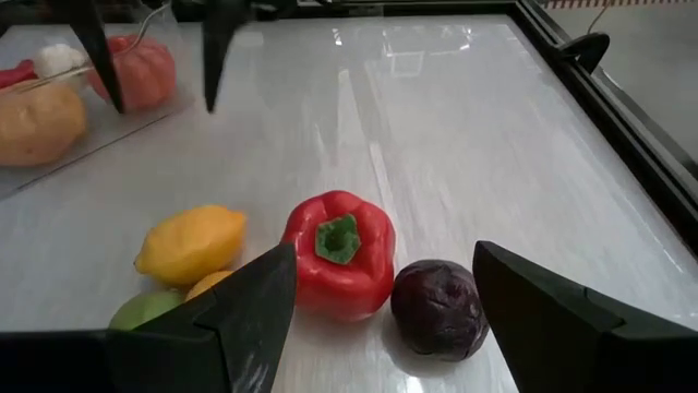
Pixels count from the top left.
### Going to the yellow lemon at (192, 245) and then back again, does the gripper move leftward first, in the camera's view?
Yes.

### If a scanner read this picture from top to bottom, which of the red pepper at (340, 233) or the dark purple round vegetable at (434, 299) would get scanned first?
The red pepper.

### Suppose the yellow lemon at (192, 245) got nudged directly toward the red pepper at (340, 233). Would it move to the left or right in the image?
Right.

